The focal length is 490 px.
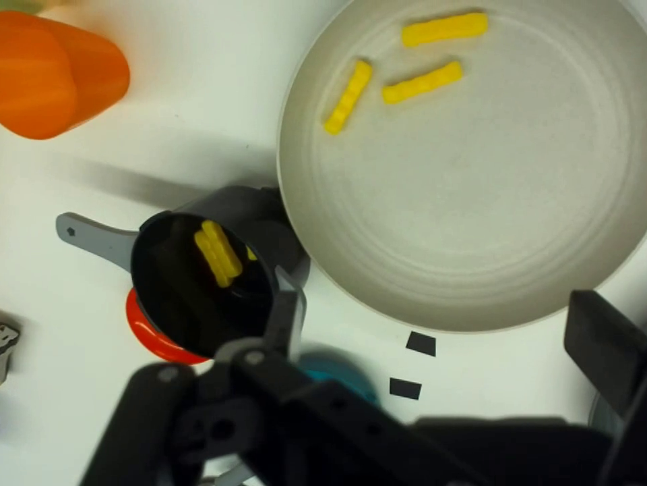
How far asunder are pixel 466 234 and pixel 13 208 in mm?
399

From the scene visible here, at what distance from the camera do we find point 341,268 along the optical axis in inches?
14.88

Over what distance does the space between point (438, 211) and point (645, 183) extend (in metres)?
0.132

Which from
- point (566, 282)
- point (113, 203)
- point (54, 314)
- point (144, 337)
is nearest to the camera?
point (566, 282)

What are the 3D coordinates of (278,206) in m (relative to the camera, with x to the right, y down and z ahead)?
(-0.034, -0.027, 0.368)

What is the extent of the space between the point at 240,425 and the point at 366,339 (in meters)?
0.314

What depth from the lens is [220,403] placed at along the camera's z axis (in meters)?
0.112

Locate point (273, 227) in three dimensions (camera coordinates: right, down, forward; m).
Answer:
(-0.035, -0.011, 0.346)

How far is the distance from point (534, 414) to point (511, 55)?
289mm

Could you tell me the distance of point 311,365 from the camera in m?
0.430

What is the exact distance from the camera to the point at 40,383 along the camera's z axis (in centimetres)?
53.7

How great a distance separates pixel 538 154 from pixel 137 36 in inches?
11.90

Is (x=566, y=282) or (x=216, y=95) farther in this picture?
(x=216, y=95)

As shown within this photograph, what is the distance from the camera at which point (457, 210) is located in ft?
1.183

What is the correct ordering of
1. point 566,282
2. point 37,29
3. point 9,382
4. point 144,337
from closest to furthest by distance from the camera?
point 37,29 → point 566,282 → point 144,337 → point 9,382

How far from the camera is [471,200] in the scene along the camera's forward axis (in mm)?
356

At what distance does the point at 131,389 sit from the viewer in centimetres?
10.5

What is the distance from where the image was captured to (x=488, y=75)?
0.323 m

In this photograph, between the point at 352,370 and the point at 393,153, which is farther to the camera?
the point at 352,370

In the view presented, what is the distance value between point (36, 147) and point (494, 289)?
39.5 cm

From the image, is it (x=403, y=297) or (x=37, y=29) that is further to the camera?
(x=403, y=297)

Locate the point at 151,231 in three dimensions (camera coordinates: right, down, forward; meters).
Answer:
(-0.119, -0.008, 0.346)

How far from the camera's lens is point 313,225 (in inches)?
14.64
